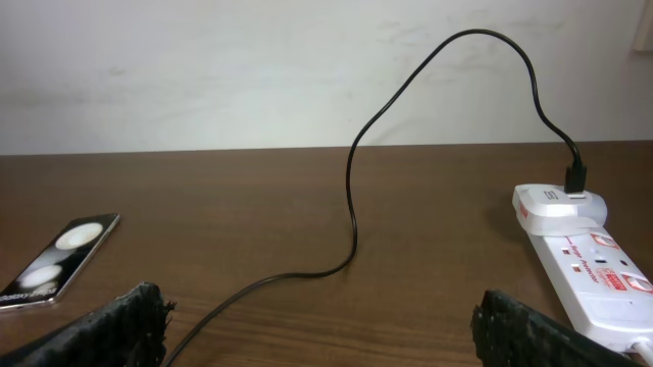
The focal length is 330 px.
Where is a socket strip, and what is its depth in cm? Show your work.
Pixel: (582, 254)
Edges: (562, 302), (634, 266)
Apparent size = sqrt((634 - 562)^2 + (302 - 266)^2) = 80 px
True size: about 6.8 cm
Distance from the camera = focal length * true size / apparent size = 330 * 6.8 / 80 = 28.1 cm
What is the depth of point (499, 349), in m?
0.084
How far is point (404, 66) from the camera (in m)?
0.543
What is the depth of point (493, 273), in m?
0.319
